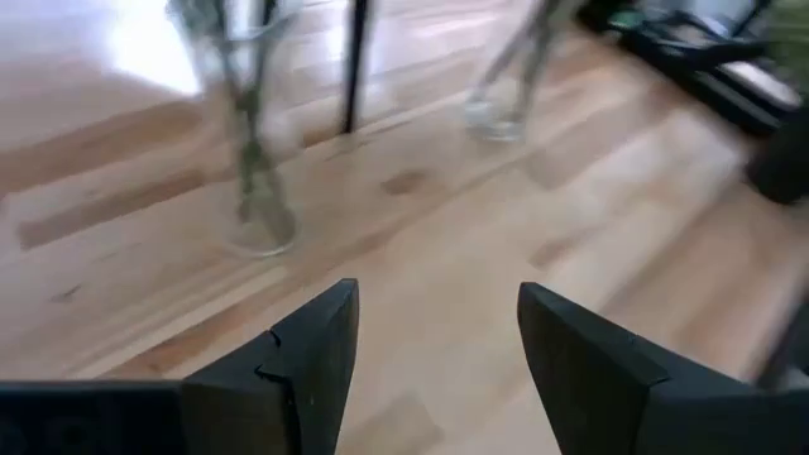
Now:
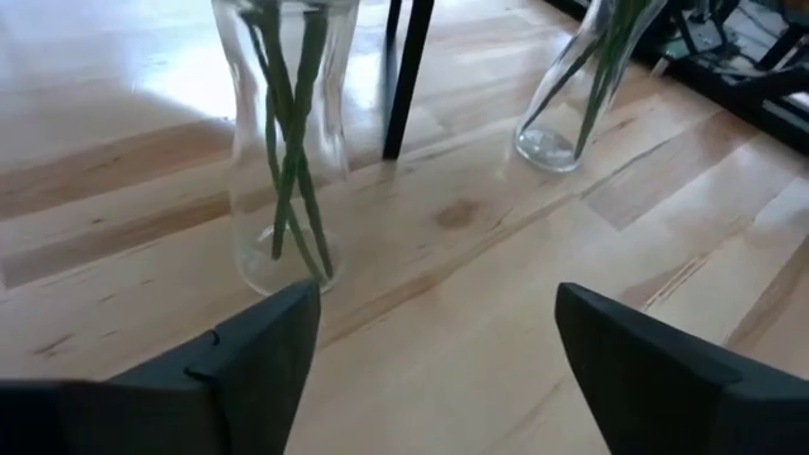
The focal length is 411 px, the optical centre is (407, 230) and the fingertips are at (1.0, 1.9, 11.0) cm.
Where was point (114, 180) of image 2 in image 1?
[104, 156]
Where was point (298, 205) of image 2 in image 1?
[260, 179]
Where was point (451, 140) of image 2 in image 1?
[407, 114]
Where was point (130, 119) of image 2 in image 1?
[110, 100]
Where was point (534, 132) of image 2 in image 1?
[481, 105]
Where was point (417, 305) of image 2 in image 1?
[365, 259]
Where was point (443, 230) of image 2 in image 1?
[391, 196]
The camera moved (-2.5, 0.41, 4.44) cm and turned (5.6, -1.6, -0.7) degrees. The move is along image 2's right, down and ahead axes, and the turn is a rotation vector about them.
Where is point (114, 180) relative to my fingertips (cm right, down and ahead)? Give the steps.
Match in image 1: (104, 156)
Lens distortion: small
Without the rotation = (104, 156) rotated by (-5.6, 1.6, 0.7) degrees = (126, 194)
Disparity in y = 194 - 180 = 14 px
Pixels from centre = 194 - 230 = -36 px
Depth = (focal length · move down - pixels from centre · move ahead) / disparity = (411 · 0.41 - (-36) · 4.44) / 14 = (168.51 - (-159.84)) / 14 = 328.35 / 14 = 23.5 cm
Right of the camera ≈ -17.0 cm
Down from the camera ≈ -2.9 cm
From the fingertips = (right, down, depth) - fingertips = (-17.0, -2.9, 23.5) - (1.0, 1.9, 11.0) = (-18.0, -4.8, 12.5) cm
Would closing now pinch that exact spot? no
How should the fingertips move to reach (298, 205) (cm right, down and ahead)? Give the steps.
Match in image 1: (260, 179)
Lens distortion: small
Without the rotation = (260, 179) rotated by (-5.6, 1.6, 0.7) degrees = (274, 218)
Disparity in x = 274 - 298 = -24 px
Pixels from centre = 274 - 407 = -133 px
Depth = (focal length · move right - pixels from centre · move ahead) / disparity = (411 · (-2.5) - (-133) · 4.44) / (-24) = (-1027.5 - (-590.52)) / (-24) = -436.98 / (-24) = 18.2 cm
Right of the camera = (x - centre x) · depth / focal length = (298 - 407) · 18.2 / 411 = -4.8 cm
Down from the camera = (y - centre y) · depth / focal length = (205 - 230) · 18.2 / 411 = -1.1 cm
From the fingertips = (right, down, depth) - fingertips = (-4.8, -1.1, 18.2) - (1.0, 1.9, 11.0) = (-5.8, -3.0, 7.2) cm
Would closing now pinch that exact spot? no
